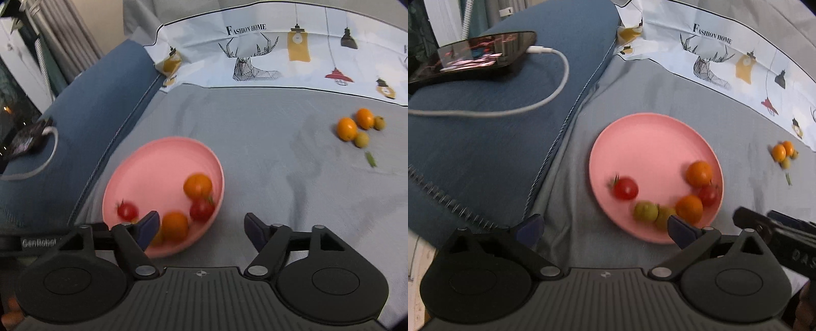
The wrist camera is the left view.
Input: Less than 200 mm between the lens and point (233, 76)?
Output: no
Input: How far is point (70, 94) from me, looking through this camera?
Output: 314 mm
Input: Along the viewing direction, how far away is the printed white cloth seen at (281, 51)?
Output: 418 mm
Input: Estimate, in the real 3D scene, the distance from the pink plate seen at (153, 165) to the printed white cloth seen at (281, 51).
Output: 450 mm
